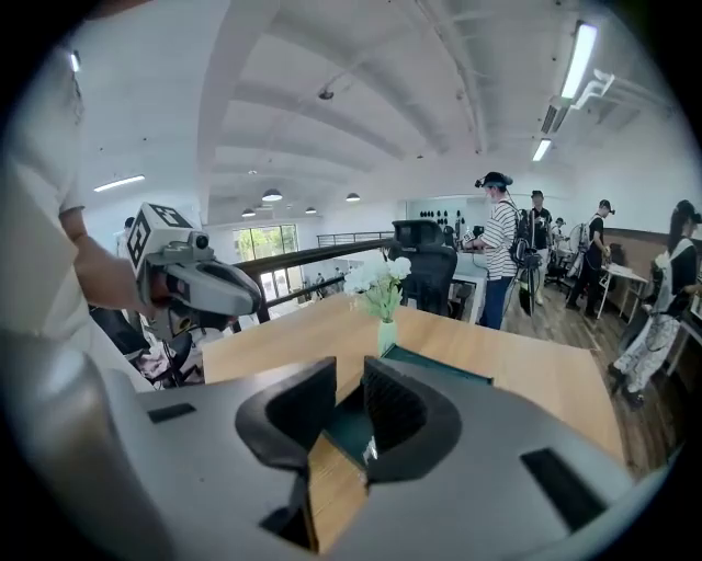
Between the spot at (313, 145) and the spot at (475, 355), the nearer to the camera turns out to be the spot at (475, 355).
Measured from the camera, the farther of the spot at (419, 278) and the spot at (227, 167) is the spot at (227, 167).
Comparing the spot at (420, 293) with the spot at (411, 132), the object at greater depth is the spot at (411, 132).
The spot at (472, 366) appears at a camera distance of 14.2 inches.
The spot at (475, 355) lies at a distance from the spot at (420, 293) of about 27.1 inches.
